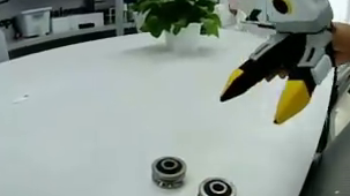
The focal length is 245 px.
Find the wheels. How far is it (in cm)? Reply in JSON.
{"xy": [169, 172], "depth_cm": 28.0}
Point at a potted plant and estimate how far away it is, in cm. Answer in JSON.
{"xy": [175, 9], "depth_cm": 83.9}
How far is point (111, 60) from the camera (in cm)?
82.9
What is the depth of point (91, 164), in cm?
31.7
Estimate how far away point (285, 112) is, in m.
0.22
